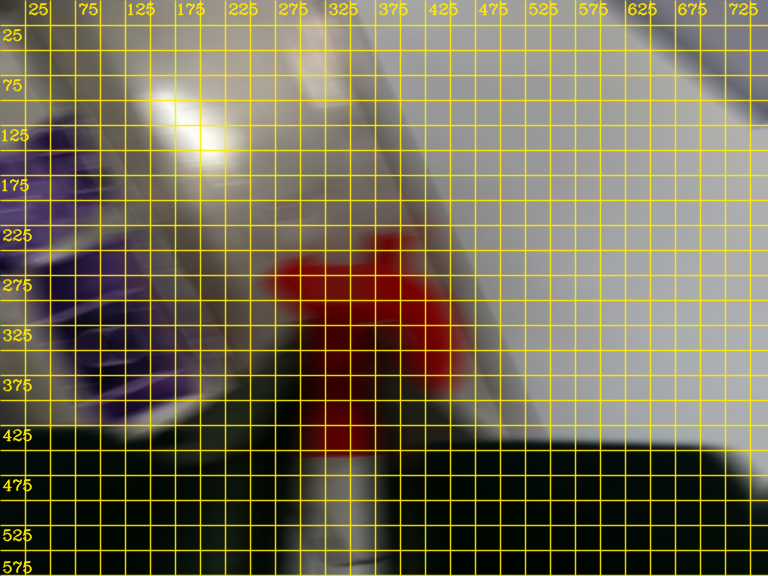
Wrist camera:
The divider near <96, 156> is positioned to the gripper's left.
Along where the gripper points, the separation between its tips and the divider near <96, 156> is 3.7 cm.
